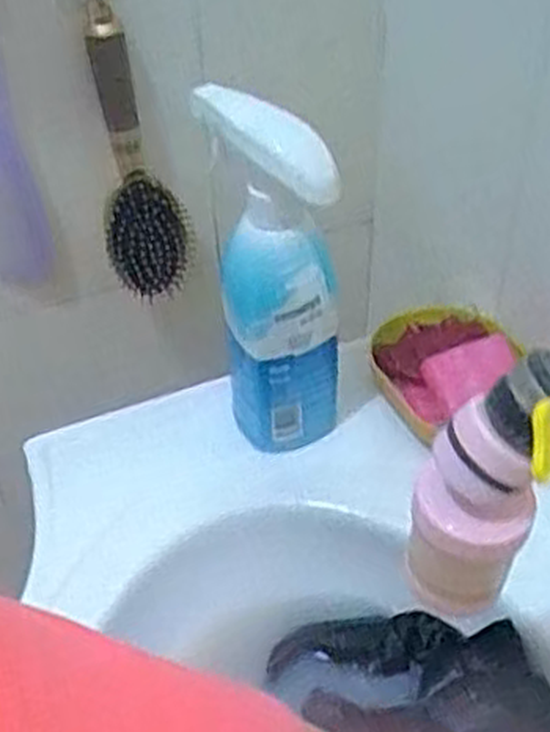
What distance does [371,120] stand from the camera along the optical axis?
77.8 cm

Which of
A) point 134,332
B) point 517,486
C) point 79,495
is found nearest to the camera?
point 517,486

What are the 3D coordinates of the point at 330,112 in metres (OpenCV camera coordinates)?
(0.047, -0.216, 0.765)

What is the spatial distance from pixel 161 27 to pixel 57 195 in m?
0.16

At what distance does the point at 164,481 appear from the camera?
0.60 metres

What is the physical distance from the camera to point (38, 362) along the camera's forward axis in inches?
31.07

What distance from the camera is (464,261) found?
86.3 cm

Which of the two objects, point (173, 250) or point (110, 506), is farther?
point (173, 250)

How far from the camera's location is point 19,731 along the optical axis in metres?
0.17

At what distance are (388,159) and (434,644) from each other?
43.1 cm

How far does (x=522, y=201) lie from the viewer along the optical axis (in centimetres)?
81.6

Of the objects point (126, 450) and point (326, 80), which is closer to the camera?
point (126, 450)

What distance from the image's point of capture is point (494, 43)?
0.73 metres

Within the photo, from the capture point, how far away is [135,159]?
2.169 feet

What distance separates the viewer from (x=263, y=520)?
58.0cm

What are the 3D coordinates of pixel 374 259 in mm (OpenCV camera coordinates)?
(95, -102, 862)

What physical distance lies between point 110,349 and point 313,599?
32.3cm

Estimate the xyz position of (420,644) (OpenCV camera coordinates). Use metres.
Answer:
(0.090, 0.174, 0.561)

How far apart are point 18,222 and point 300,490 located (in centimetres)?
32.9

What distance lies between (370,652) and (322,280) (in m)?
0.24

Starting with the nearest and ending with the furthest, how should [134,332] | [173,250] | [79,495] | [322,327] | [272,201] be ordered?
[272,201] < [322,327] < [79,495] < [173,250] < [134,332]

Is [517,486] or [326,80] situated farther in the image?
[326,80]

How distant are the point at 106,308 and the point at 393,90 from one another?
307mm
